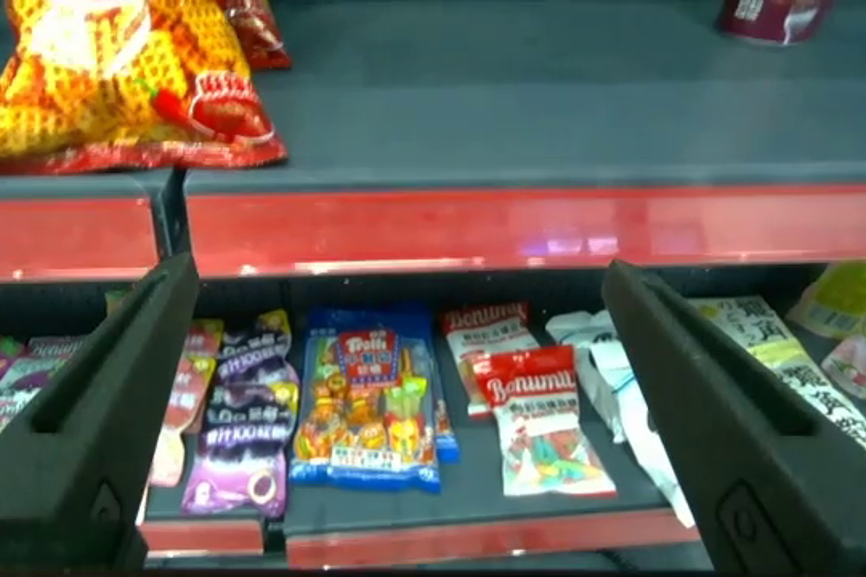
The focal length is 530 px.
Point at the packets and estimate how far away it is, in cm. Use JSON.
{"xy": [366, 399], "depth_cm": 52.6}
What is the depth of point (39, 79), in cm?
21.4
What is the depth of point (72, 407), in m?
0.083
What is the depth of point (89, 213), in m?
0.234
